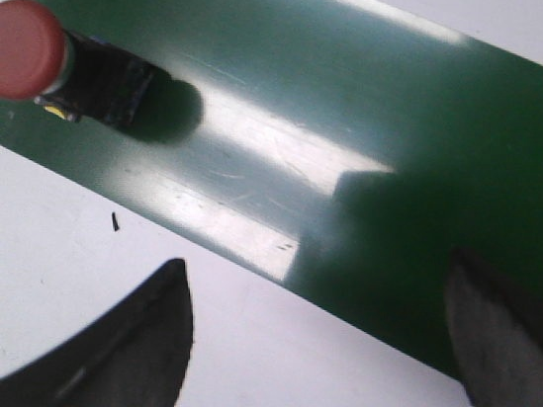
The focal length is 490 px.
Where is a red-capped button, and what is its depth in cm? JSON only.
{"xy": [32, 34], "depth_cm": 17.6}
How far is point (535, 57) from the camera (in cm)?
29.6
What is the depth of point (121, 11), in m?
0.26
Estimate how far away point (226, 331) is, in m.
0.32
